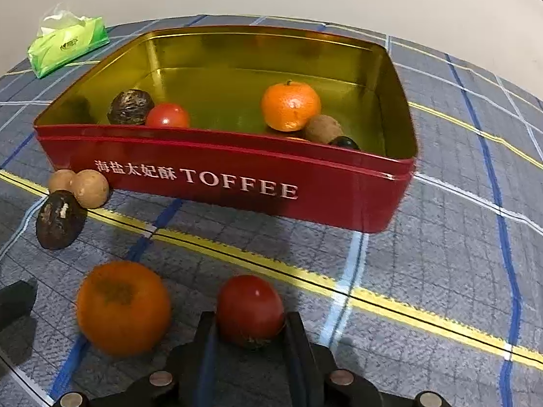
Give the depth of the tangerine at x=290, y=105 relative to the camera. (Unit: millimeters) 178
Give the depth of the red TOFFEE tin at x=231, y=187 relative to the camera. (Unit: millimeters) 153
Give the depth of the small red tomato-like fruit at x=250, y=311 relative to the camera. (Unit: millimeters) 110
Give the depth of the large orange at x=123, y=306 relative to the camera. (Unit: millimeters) 104
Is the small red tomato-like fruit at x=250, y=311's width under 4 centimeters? yes
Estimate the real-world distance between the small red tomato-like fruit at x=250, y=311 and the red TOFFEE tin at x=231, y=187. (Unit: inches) 2.7
